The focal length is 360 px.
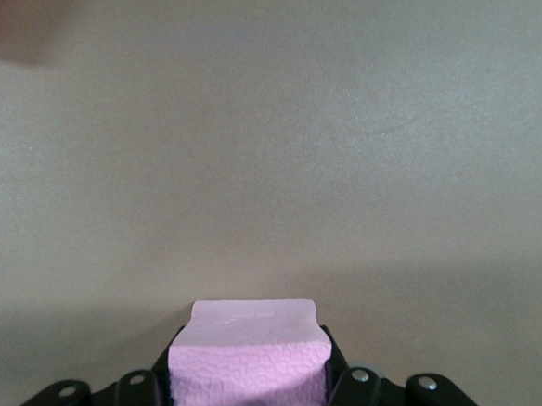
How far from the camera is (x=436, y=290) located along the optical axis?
0.621 feet

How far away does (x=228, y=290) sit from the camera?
185 millimetres

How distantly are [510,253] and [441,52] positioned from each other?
0.385 feet

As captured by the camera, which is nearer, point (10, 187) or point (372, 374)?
point (372, 374)

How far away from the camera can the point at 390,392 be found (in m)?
0.11

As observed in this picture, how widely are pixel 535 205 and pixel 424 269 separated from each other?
0.239 ft

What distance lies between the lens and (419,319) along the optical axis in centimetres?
18.8

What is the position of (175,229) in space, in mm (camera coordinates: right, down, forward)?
(-49, 14, 186)

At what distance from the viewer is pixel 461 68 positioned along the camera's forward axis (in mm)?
196

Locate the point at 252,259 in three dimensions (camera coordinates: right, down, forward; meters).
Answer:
(-0.009, 0.029, 0.186)

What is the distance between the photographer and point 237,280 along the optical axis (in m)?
0.18

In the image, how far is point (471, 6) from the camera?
0.20 meters

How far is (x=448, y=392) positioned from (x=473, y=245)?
11.4 centimetres

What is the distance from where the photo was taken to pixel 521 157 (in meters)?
0.20

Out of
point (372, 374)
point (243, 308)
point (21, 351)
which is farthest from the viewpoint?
point (21, 351)

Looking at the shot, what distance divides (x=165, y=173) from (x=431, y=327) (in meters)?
0.16

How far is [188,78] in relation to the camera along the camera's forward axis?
0.19 m

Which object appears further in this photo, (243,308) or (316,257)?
(316,257)

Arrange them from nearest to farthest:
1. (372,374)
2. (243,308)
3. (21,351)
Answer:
(372,374), (243,308), (21,351)

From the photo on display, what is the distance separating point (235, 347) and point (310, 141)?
11.4cm

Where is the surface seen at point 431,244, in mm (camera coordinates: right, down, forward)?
(86, 22, 191)

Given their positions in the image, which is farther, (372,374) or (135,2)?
(135,2)

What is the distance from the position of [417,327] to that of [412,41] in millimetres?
156
